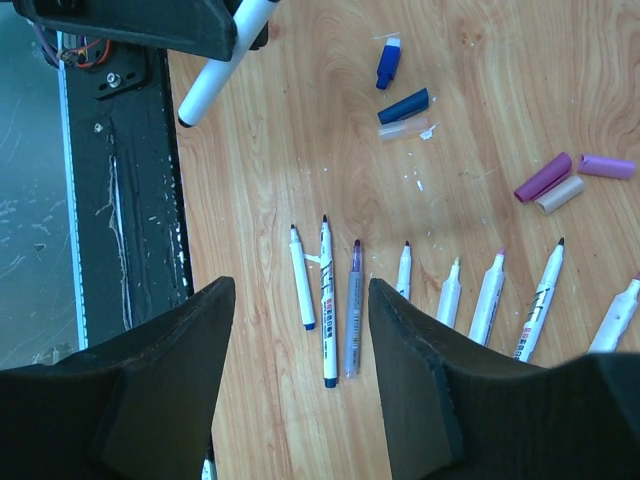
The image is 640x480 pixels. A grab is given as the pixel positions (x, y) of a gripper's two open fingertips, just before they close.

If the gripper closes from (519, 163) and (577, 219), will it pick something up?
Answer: Yes

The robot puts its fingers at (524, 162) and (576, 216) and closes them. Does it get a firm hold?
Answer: Yes

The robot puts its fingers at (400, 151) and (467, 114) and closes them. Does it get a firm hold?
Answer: No

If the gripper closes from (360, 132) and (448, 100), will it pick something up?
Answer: Yes

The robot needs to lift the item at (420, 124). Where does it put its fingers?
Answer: [[362, 139], [446, 96]]

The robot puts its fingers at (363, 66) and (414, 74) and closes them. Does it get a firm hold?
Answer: Yes

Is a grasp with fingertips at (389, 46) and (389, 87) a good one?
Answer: No

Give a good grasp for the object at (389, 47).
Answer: [[368, 63], [410, 70]]

